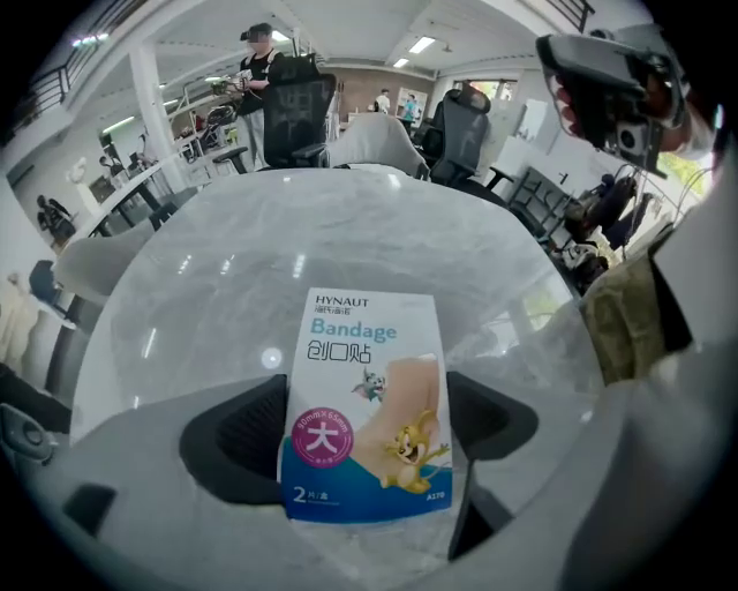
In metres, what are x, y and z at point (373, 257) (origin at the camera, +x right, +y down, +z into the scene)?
(0.003, -0.031, 0.165)

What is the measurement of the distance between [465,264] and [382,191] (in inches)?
6.54

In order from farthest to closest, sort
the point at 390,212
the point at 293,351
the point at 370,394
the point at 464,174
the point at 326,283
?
the point at 464,174, the point at 390,212, the point at 326,283, the point at 293,351, the point at 370,394

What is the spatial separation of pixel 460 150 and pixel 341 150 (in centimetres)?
92.6

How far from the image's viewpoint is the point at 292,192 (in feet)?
0.733

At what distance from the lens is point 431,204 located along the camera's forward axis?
24.1 cm

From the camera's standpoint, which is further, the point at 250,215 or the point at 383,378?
the point at 250,215

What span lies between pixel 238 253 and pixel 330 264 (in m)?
0.101

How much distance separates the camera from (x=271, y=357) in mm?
105

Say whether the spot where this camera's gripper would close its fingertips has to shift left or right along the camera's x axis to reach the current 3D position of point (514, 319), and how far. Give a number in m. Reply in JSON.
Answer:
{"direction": "right", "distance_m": 0.138}

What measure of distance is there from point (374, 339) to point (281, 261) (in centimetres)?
11.7

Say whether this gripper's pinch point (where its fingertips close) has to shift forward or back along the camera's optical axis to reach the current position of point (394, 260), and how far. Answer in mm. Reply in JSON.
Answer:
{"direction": "forward", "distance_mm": 57}

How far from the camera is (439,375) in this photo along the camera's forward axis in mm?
81

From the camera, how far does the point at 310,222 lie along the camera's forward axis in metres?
0.187

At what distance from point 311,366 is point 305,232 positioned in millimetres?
145

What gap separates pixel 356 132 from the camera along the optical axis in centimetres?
72.7

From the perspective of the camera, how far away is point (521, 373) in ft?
0.375

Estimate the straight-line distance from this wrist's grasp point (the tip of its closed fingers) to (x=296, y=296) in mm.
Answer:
86

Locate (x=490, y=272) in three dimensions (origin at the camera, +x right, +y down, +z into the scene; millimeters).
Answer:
(138, -20, 176)

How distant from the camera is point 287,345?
11.2 centimetres

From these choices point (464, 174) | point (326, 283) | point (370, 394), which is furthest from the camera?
point (464, 174)

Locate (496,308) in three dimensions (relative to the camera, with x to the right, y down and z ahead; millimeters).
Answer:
(124, 18, 149)

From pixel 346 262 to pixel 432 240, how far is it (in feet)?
0.346

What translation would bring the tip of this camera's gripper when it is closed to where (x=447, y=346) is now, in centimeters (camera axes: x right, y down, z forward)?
(5.2, -1.0, 1.4)

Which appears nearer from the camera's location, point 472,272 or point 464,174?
point 472,272

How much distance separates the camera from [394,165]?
0.840m

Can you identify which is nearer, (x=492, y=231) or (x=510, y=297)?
(x=510, y=297)
